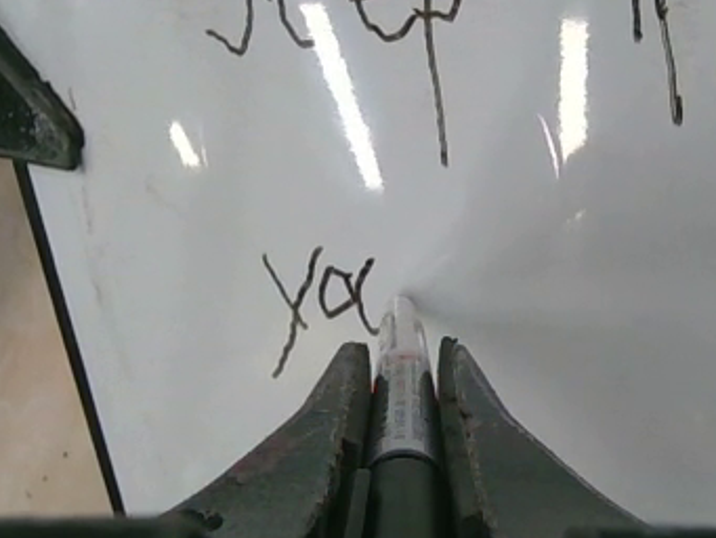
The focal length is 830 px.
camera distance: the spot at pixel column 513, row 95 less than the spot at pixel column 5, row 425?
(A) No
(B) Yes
B

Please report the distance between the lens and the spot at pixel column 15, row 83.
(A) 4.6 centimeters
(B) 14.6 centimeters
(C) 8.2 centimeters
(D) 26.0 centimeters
D

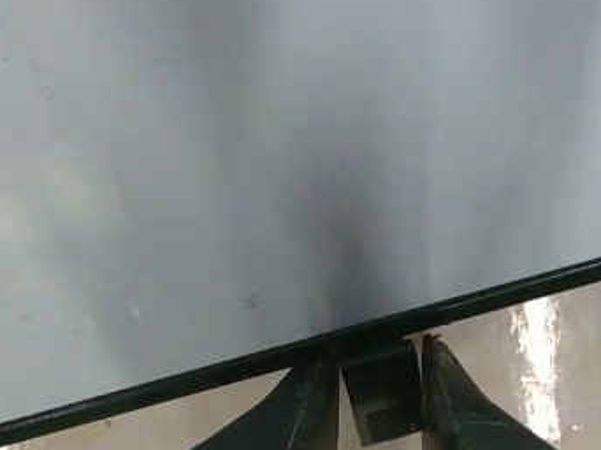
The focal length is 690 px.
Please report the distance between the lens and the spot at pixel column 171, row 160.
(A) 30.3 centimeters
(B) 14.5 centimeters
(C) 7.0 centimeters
B

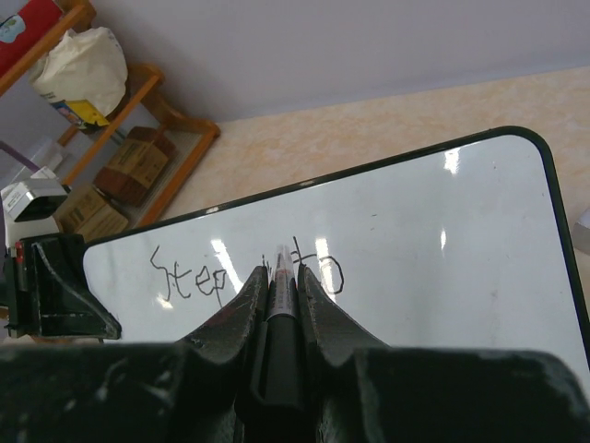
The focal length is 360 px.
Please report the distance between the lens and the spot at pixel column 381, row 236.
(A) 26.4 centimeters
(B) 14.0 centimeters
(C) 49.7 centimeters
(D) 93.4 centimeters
A

